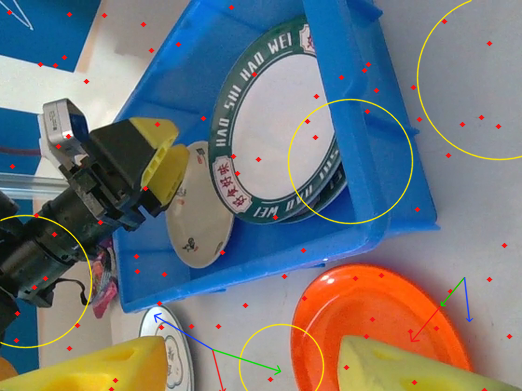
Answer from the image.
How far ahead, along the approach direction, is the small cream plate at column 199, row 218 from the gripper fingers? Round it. Roughly 35 cm
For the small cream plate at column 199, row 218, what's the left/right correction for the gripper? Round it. 7 cm to the left
